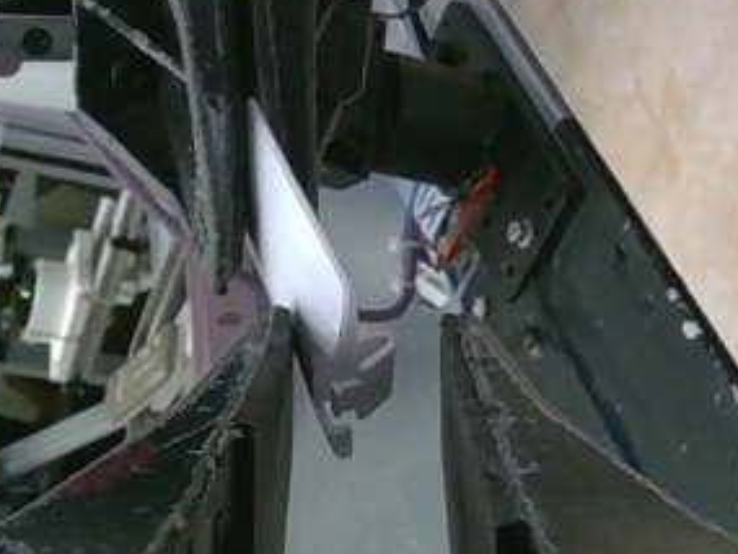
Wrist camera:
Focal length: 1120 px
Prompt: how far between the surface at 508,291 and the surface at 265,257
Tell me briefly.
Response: Straight line: 376 mm.

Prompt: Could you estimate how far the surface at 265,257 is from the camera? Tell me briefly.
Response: Roughly 160 mm.

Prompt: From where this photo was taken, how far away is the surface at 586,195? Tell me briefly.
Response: About 494 mm from the camera.

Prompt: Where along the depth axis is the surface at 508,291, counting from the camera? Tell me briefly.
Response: That's 528 mm.

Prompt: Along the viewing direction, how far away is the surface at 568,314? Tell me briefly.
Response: I'd estimate 490 mm.

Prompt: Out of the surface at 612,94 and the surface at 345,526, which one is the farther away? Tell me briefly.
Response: The surface at 345,526 is the farther one.

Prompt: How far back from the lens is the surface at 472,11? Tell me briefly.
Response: It's roughly 614 mm from the lens.

